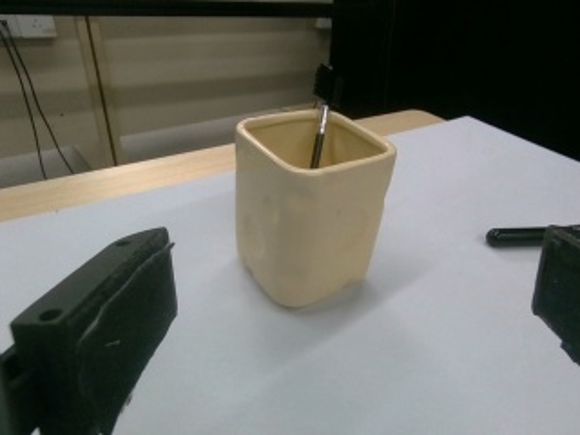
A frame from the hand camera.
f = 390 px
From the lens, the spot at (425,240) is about 0.34 metres away.
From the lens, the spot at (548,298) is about 0.09 metres away.
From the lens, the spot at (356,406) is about 0.21 metres away.
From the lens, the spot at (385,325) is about 0.26 metres away.
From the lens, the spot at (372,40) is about 1.35 metres away.
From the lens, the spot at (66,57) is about 1.21 metres away.
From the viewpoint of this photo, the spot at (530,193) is 0.43 metres away.
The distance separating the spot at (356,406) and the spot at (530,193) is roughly 0.35 metres.
